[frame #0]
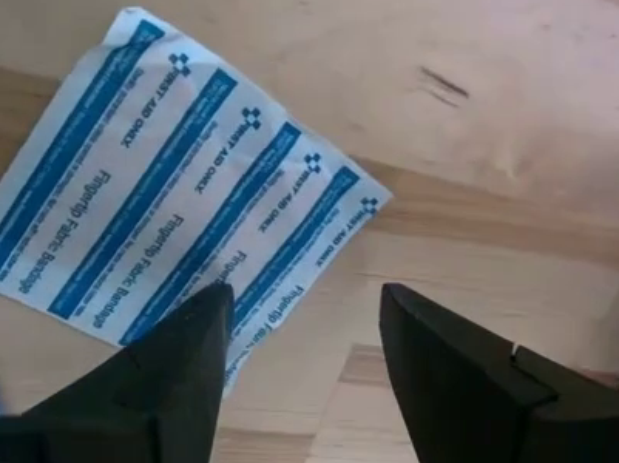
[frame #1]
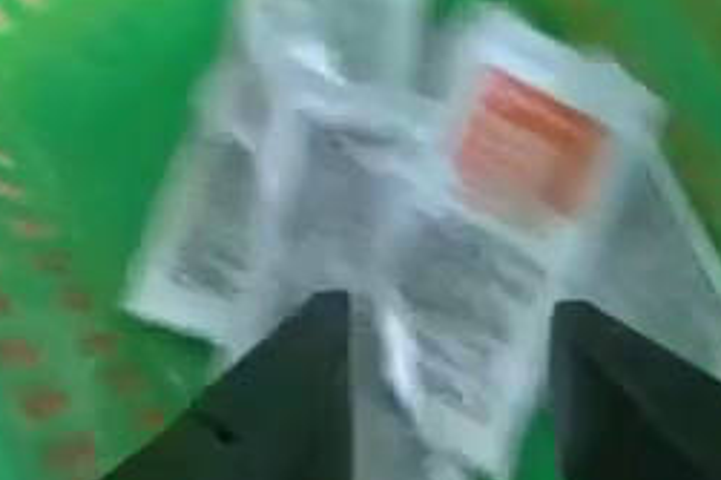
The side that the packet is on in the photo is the right.
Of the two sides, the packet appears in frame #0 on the left.
